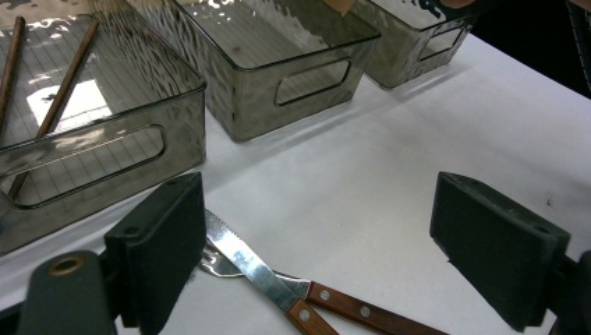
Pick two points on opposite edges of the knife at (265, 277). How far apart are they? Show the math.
Actual size ~ 1.4 cm
Endpoints: (256, 287), (271, 271)
Apparent size = sqrt((271 - 256)**2 + (287 - 271)**2) = 22 px
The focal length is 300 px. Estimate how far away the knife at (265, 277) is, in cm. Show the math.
Distance from the camera = focal length * actual size / apparent size = 300 * 1.4 / 22 = 19.1 cm
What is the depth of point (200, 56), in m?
0.25
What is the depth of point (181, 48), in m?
0.28
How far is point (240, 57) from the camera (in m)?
0.34
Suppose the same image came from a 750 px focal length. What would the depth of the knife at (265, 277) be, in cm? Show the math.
Distance from the camera = focal length * actual size / apparent size = 750 * 1.4 / 22 = 47.7 cm
